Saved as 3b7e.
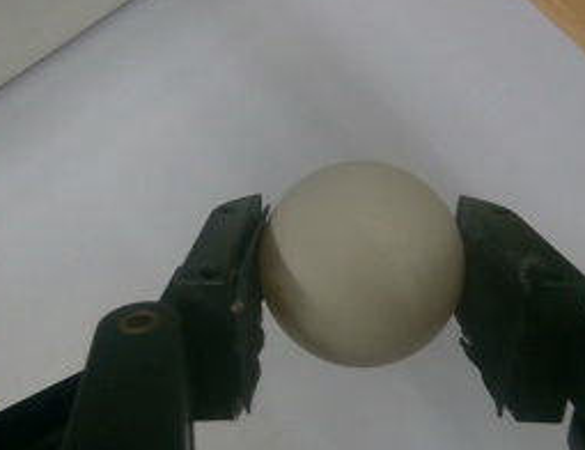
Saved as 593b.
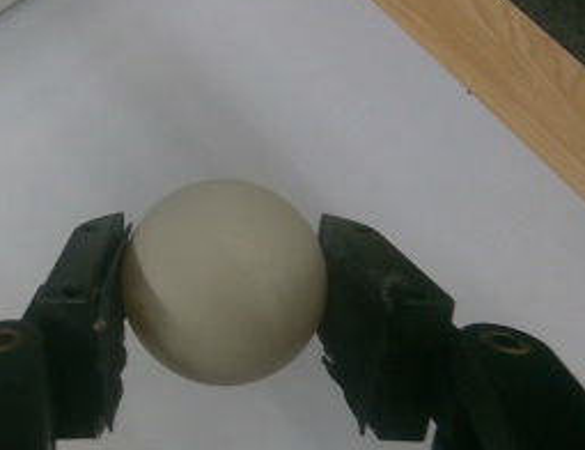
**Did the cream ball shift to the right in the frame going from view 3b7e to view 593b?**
no

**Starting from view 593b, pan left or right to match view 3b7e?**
left

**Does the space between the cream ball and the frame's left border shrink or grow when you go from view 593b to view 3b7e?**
grow

